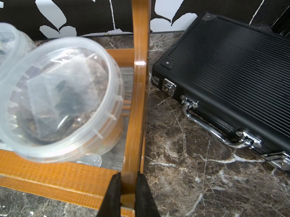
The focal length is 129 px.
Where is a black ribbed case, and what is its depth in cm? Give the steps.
Location: (238, 81)
Edge pixels: (223, 142), (276, 34)
Apparent size = √((276 - 223)² + (142 - 34)²) = 120 px
Physical size ≈ 22.1 cm
Depth = focal length × physical size / apparent size = 129 × 22.1 / 120 = 23.8 cm
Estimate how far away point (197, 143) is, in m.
0.25
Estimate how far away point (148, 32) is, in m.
0.09
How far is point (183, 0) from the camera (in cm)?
32.8
